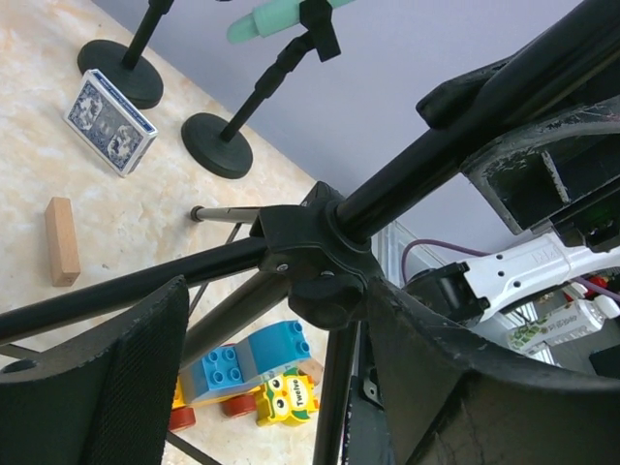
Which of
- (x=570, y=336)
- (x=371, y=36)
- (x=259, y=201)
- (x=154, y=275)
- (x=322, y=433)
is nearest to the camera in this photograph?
(x=154, y=275)

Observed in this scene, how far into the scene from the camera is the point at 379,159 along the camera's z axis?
30.03 inches

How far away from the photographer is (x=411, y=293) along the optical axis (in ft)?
1.653

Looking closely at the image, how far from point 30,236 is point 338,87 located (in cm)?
51.1

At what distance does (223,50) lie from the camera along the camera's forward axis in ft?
2.162

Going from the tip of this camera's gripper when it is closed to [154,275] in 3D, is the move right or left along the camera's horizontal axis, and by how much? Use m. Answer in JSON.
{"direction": "left", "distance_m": 0.052}

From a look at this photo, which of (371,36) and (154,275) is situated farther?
(371,36)

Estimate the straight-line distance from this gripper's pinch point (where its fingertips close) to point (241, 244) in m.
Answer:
0.028

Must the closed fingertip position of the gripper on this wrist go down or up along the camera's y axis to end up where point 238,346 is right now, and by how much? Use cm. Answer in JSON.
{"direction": "down", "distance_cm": 7.0}

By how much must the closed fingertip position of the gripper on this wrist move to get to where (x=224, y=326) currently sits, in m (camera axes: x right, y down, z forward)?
(-0.033, 0.030, 0.066)

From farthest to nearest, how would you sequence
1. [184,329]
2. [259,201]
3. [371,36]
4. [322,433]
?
[371,36] → [259,201] → [322,433] → [184,329]

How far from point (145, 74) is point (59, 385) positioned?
1.864 ft

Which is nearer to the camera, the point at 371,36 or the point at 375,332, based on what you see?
the point at 375,332

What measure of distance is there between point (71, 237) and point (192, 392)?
16.4 centimetres

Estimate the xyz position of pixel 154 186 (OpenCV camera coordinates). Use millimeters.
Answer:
(-179, -53, 467)

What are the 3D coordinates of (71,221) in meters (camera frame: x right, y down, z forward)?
(-0.207, -0.010, 0.346)

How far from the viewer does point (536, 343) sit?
83.0 cm

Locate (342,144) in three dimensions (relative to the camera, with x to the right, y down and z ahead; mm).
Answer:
(56, -156, 752)

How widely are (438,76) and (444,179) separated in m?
0.576

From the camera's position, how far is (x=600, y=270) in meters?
0.506

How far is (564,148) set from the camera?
0.163 m

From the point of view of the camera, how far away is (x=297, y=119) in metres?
0.732

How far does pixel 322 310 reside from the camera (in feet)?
0.516

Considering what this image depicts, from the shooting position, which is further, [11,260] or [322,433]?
[11,260]

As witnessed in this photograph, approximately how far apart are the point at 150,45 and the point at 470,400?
0.719 m

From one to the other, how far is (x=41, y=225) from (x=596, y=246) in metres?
0.440

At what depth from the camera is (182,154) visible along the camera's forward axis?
53.0cm
